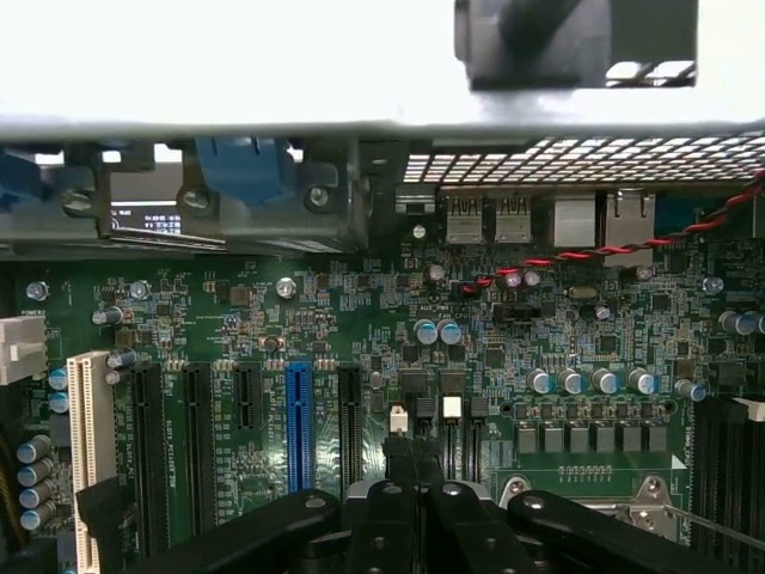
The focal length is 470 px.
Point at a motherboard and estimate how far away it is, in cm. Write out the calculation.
Pixel: (269, 377)
Opposite edges: (25, 412), (746, 384)
Span in pixels = sqrt((746 - 25)^2 + (412 - 384)^2) = 722 px
Real span: about 29.6 cm
Depth = focal length * real span / span in pixels = 470 * 29.6 / 722 = 19.3 cm
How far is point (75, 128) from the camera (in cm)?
3.9
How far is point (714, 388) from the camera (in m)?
0.190
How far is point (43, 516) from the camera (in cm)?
19.0
